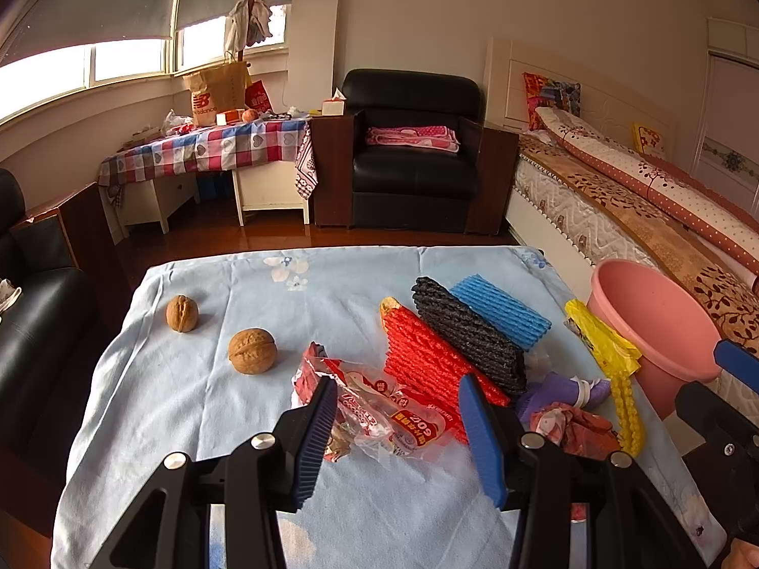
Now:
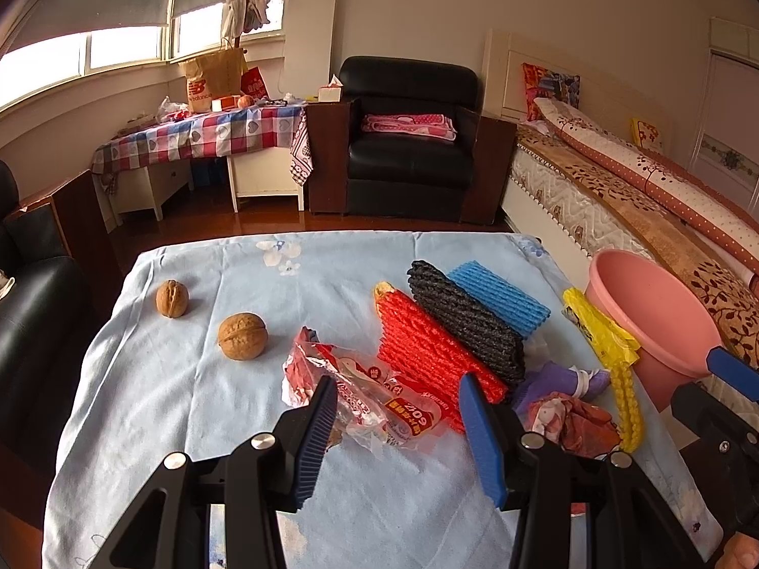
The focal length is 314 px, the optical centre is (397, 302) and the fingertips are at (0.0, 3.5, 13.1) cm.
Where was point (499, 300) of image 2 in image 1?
[501, 313]
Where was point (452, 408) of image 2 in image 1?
[456, 419]
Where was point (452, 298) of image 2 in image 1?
[455, 314]
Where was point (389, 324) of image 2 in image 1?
[395, 338]
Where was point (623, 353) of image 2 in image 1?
[625, 362]
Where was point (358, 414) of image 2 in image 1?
[365, 426]
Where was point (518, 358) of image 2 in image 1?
[519, 370]
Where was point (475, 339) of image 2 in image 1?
[477, 352]
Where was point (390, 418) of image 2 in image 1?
[396, 429]
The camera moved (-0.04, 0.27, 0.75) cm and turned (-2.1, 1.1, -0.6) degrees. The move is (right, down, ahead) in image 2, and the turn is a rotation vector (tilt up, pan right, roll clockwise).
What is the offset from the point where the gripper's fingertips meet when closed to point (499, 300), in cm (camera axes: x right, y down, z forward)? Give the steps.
Match in image 1: (501, 313)
Lens distortion: small
Corrected for the turn = (501, 313) rotated by (2.1, -1.1, 0.6) degrees = (494, 303)
Shift in x = 494 - 499 = -5 px, too small to triangulate
Estimated depth ~ 22.4 cm
Right of the camera ~ 7.5 cm
Down from the camera ~ -0.2 cm
Offset = (right, down, depth) - fingertips = (7.5, -0.2, 22.4) - (0.0, 3.5, 13.1) = (7.5, -3.7, 9.3) cm
Between the fingers? no
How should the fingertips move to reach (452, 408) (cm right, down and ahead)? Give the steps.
Match in image 1: (456, 419)
Lens distortion: small
Corrected for the turn = (456, 419) rotated by (2.1, -1.1, 0.6) degrees = (448, 406)
Shift in x = 448 - 452 = -4 px, too small to triangulate
Estimated depth ~ 17.9 cm
Right of the camera ~ 3.3 cm
Down from the camera ~ 6.4 cm
Offset = (right, down, depth) - fingertips = (3.3, 6.4, 17.9) - (0.0, 3.5, 13.1) = (3.3, 2.9, 4.8) cm
Between the fingers? no
